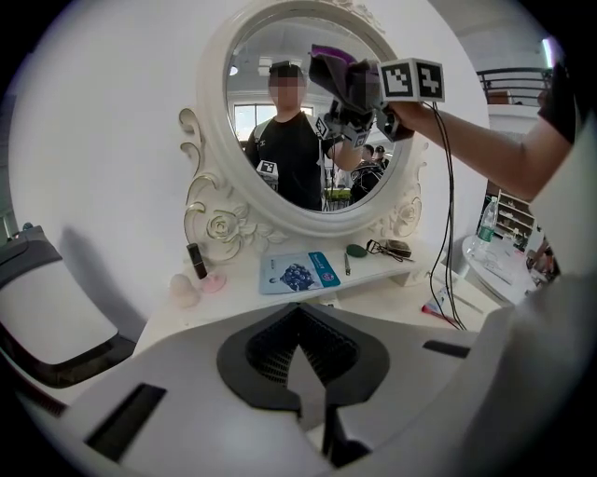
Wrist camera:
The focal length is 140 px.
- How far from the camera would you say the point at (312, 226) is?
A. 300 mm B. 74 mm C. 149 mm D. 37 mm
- A.
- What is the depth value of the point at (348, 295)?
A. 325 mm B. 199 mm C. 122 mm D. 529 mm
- A.
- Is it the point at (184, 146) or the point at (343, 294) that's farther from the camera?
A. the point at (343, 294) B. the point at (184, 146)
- A.
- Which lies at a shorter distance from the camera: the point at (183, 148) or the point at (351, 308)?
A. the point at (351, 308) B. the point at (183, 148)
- B.
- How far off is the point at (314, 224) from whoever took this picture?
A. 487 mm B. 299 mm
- B.
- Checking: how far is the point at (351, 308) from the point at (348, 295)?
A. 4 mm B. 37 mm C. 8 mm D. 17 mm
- B.
